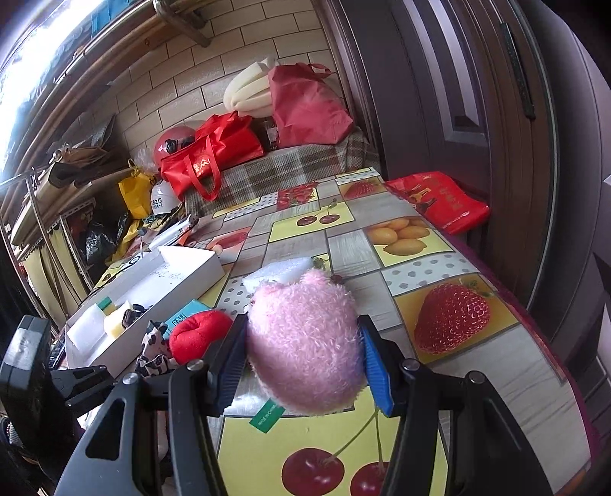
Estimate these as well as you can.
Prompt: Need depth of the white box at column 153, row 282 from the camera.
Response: 407 mm

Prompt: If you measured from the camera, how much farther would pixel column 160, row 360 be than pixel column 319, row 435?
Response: 45 mm

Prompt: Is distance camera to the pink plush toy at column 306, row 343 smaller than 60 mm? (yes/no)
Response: no

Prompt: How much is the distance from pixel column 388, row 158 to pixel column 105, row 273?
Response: 1013 mm

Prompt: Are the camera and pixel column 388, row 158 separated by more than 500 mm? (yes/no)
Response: yes

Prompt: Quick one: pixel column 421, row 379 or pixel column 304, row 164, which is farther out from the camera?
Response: pixel column 304, row 164

